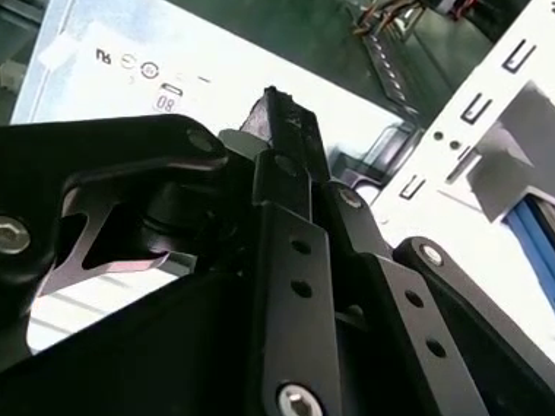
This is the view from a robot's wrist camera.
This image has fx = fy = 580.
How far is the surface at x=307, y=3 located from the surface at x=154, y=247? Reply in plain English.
I get 20.6 centimeters.
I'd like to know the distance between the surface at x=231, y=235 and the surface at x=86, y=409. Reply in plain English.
Looks like 4.7 centimeters.
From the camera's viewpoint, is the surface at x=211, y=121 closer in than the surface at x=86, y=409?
no
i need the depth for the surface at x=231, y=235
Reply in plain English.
Maybe 10.4 centimeters.
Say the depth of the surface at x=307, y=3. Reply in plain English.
About 28.2 centimeters.
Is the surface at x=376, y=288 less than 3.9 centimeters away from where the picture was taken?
no
